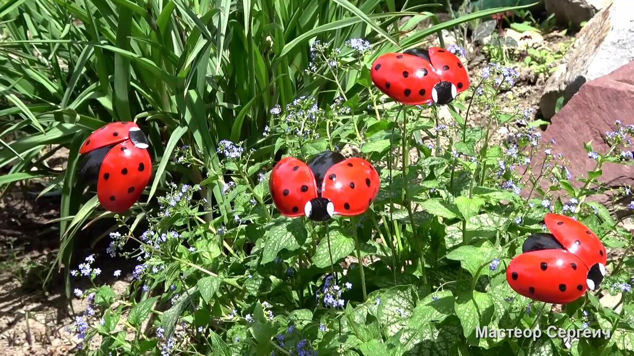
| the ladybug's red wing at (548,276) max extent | 6.8 cm |
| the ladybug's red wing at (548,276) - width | 4.5 cm |
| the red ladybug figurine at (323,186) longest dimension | 10.2 cm |
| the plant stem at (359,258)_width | 0.4 cm |
